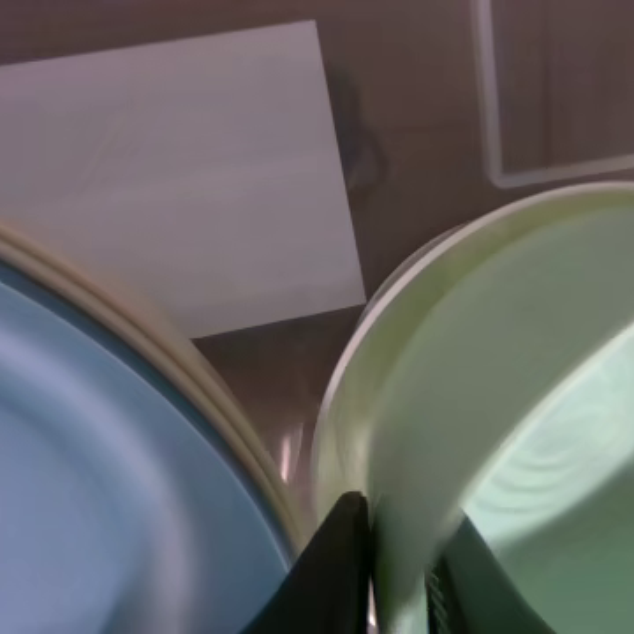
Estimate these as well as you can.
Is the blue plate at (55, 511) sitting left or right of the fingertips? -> left
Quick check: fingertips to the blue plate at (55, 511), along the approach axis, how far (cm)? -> 3.2 cm
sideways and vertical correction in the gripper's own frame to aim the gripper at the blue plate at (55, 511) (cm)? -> 8.4 cm left, then 3.1 cm down
